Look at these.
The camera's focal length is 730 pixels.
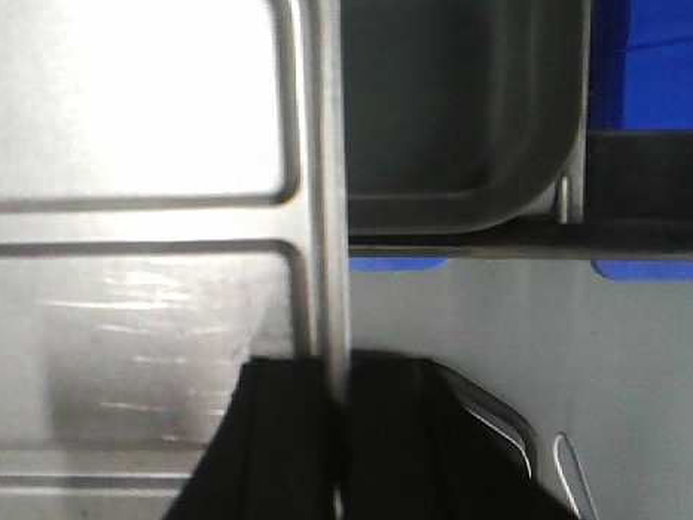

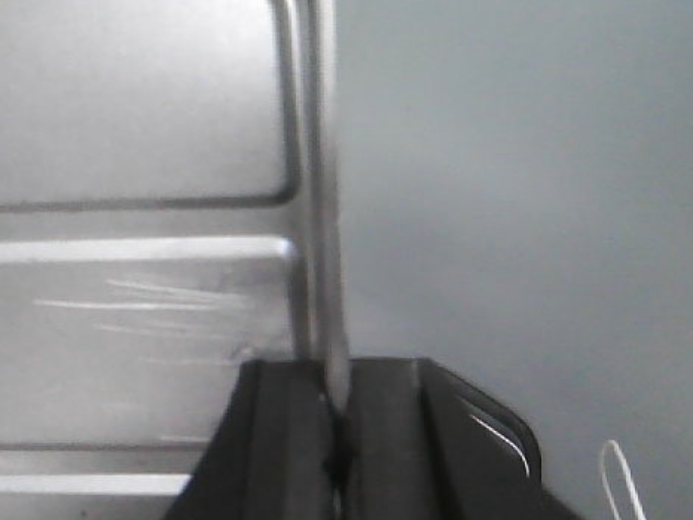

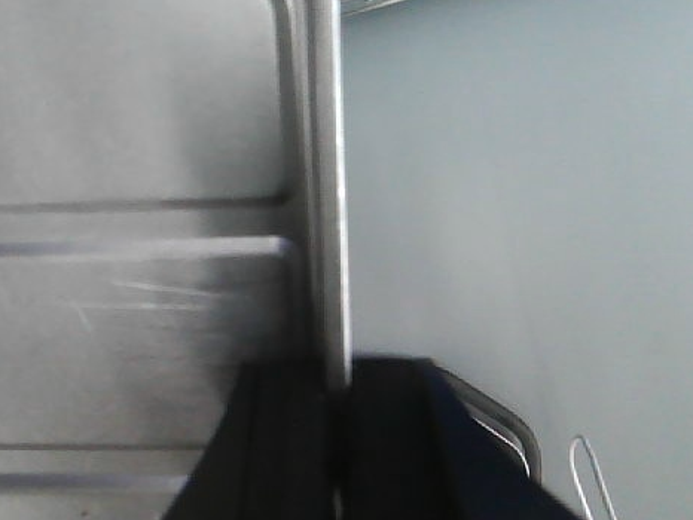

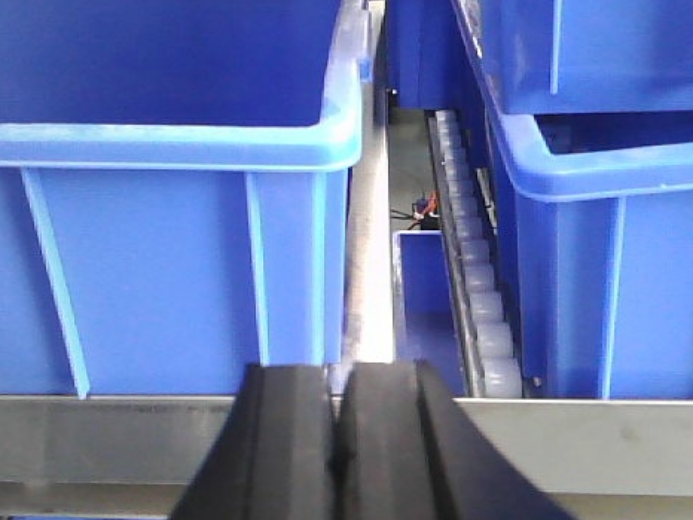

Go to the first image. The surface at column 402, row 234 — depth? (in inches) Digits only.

9.5

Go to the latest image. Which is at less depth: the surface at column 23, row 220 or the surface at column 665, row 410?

surface at column 23, row 220

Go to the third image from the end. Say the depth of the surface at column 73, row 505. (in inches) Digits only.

5.5

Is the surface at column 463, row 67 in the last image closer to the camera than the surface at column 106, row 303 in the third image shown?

Nope.

